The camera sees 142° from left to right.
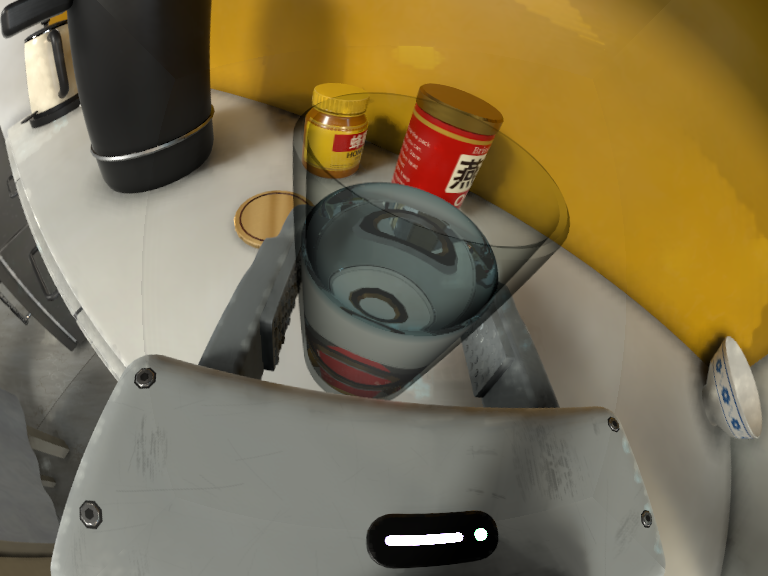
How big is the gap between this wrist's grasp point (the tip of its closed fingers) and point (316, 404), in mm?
109

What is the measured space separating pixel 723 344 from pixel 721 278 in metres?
0.101

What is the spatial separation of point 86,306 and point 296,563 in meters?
0.277

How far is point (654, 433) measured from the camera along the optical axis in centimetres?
22.0

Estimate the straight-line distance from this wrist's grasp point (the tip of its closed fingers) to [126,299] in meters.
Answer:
0.213

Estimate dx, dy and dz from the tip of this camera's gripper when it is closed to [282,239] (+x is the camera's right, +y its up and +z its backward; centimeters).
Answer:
(-3.5, -0.9, 4.5)

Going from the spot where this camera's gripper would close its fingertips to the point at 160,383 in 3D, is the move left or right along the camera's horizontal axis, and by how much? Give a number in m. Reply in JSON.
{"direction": "left", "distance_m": 0.036}

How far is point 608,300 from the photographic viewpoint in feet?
1.067

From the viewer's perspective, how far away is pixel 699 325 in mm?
293

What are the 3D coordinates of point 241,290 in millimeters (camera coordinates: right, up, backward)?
(-38, -1, -77)

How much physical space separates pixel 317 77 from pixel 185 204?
0.255 meters

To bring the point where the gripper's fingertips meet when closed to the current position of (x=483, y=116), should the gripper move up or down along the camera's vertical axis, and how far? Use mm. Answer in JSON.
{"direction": "up", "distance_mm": 110}

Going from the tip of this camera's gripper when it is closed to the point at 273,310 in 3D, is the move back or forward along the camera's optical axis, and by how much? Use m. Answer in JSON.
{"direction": "back", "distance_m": 0.069}

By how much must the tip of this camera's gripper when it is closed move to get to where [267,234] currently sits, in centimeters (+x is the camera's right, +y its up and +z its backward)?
(-10.1, 2.1, -10.7)

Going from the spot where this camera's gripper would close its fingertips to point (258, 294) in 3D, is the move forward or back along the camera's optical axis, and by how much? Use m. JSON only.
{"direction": "back", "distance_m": 0.067}

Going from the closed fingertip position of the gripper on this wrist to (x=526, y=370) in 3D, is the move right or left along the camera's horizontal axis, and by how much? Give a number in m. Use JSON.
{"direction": "right", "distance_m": 0.039}

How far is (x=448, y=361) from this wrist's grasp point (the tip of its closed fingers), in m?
0.125

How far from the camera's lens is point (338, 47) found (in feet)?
1.025

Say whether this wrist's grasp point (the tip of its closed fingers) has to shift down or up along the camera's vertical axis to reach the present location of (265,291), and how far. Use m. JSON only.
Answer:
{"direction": "down", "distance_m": 0.026}

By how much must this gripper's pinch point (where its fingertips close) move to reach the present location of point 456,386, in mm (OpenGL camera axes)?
(53, -98, -71)
